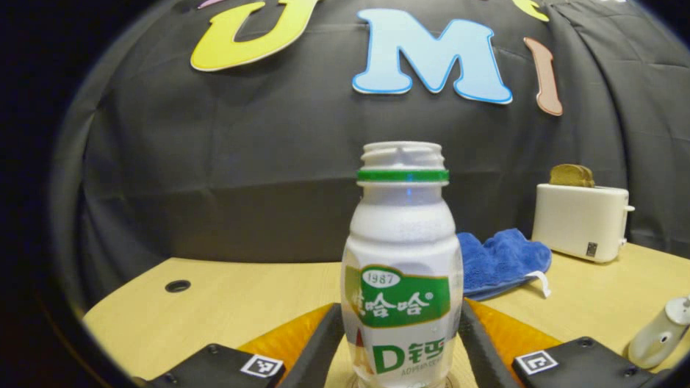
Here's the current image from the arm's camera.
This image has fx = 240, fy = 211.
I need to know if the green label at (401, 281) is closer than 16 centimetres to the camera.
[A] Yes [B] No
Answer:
[A] Yes
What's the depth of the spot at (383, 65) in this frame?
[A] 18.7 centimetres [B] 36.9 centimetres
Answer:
[B] 36.9 centimetres
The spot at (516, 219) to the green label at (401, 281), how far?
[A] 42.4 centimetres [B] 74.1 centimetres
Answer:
[A] 42.4 centimetres
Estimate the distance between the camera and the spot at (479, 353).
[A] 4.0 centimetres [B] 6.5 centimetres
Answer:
[B] 6.5 centimetres
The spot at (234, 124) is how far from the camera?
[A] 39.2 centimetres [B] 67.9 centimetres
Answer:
[A] 39.2 centimetres
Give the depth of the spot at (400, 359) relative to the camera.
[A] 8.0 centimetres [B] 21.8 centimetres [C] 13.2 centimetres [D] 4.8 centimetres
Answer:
[A] 8.0 centimetres
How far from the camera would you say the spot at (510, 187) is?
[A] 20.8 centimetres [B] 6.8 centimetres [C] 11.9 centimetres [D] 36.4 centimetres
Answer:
[D] 36.4 centimetres
